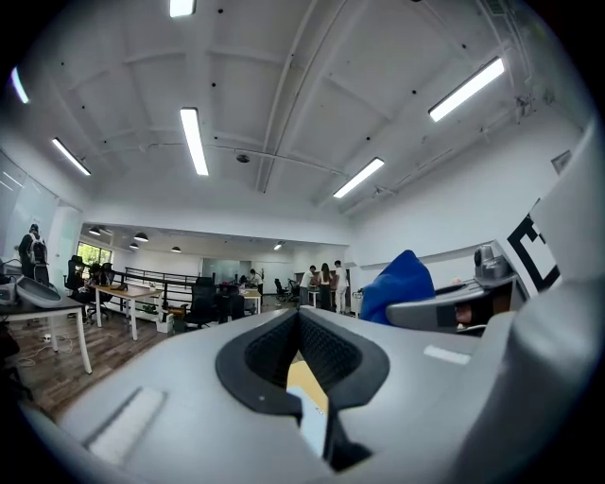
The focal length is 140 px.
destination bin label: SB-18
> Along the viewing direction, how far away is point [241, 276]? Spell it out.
Five hundred twenty-six centimetres
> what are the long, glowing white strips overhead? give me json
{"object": "ceiling lights"}
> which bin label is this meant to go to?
SB-18
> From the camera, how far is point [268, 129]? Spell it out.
One hundred ninety-one centimetres
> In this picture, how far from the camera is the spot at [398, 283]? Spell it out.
Fifteen centimetres
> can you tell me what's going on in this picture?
a fisheye view of a big white office or workshop with desks, chairs and a few people standing in the back, with a grey device with black gripper parts up close.
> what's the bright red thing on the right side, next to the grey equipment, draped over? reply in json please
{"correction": "there's no bright red thing there; the item next to the grey equipment on the right is blue"}
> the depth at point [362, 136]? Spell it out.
Two hundred six centimetres
